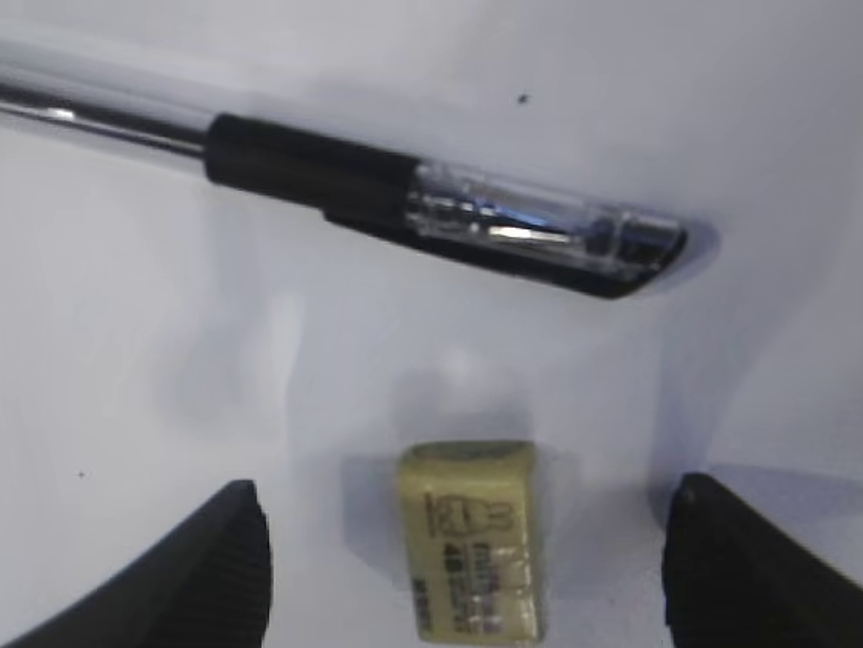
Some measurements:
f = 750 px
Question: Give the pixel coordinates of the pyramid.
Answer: No pyramid visible

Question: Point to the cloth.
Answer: Not in this picture

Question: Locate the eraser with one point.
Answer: (474, 537)

